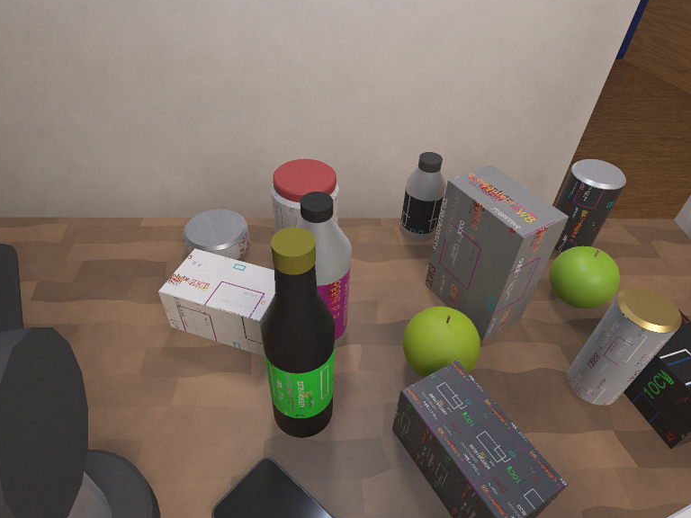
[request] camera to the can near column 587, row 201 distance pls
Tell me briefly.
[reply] About 58.8 cm.
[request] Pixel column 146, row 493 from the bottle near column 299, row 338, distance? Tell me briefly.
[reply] Roughly 18.7 cm.
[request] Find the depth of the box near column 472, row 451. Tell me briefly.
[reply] 37.1 cm.
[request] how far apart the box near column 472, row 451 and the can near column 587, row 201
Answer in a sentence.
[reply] The distance is about 37.6 cm.
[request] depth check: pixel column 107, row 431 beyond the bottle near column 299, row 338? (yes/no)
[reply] yes
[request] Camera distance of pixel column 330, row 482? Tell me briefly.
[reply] About 42.4 cm from the camera.
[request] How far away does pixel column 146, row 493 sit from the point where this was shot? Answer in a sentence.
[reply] It's about 38.1 cm away.
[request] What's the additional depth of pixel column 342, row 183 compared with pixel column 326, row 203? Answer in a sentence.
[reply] Depth difference is 64.8 cm.
